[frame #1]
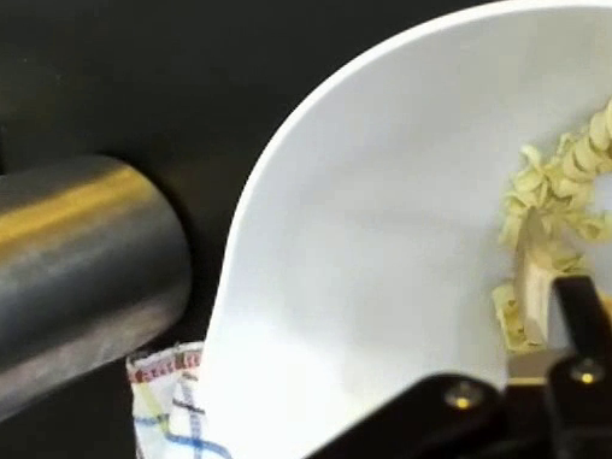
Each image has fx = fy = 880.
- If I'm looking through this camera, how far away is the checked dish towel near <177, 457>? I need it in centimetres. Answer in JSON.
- {"estimate_cm": 62.8}
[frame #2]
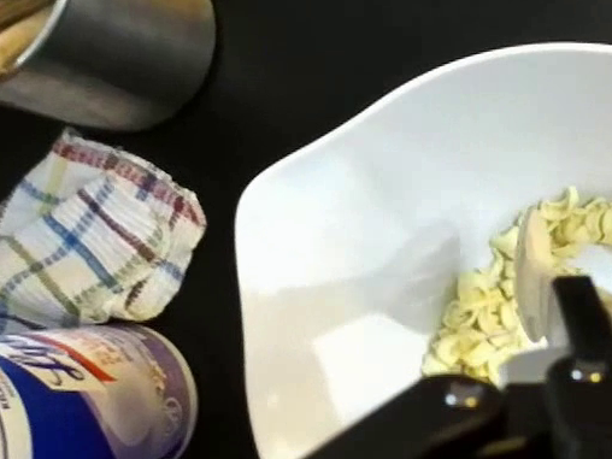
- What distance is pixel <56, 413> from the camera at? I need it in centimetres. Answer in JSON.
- {"estimate_cm": 49.6}
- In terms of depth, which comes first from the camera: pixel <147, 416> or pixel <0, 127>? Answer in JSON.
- {"estimate": "pixel <147, 416>"}
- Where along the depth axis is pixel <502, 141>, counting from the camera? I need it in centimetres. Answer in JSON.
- {"estimate_cm": 39.5}
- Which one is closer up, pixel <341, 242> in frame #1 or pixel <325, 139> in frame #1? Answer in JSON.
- {"estimate": "pixel <325, 139> in frame #1"}
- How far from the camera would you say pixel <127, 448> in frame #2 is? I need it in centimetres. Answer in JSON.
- {"estimate_cm": 55.1}
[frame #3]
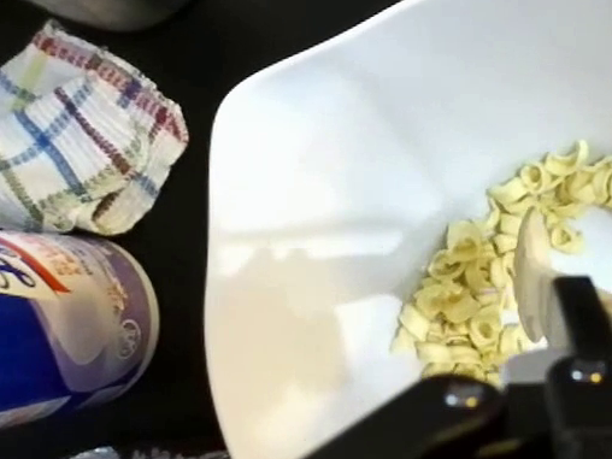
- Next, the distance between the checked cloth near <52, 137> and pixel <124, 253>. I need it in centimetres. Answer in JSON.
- {"estimate_cm": 9.0}
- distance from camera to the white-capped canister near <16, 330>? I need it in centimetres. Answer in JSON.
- {"estimate_cm": 47.4}
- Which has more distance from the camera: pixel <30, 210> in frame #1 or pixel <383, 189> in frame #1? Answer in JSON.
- {"estimate": "pixel <30, 210> in frame #1"}
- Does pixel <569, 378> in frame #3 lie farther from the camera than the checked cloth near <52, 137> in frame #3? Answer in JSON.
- {"estimate": false}
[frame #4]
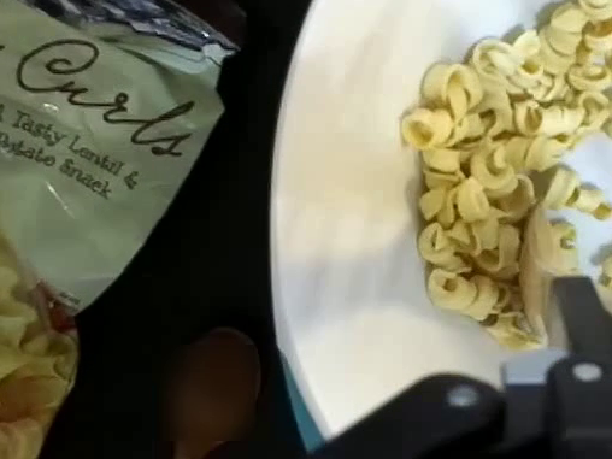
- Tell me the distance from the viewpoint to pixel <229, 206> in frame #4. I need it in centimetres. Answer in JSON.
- {"estimate_cm": 44.4}
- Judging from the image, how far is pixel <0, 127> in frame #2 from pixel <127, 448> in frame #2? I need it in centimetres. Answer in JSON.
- {"estimate_cm": 27.8}
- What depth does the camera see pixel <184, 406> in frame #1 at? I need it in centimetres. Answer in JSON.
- {"estimate_cm": 61.9}
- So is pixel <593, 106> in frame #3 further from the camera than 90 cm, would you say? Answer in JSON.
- {"estimate": false}
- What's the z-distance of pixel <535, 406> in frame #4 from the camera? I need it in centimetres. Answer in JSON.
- {"estimate_cm": 12.3}
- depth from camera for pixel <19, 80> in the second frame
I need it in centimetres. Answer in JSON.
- {"estimate_cm": 51.0}
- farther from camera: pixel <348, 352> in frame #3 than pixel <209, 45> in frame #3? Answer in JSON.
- {"estimate": false}
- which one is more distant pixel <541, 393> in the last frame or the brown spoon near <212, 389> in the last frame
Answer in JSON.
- {"estimate": "brown spoon near <212, 389> in the last frame"}
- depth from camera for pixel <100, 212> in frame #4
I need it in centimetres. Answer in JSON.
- {"estimate_cm": 43.1}
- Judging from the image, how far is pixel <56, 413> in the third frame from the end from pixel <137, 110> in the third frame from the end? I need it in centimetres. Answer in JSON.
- {"estimate_cm": 20.7}
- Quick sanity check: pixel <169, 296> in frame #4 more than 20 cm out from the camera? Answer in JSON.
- {"estimate": true}
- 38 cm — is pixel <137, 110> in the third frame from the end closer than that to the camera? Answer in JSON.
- {"estimate": false}
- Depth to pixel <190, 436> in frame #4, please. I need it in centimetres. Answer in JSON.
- {"estimate_cm": 46.1}
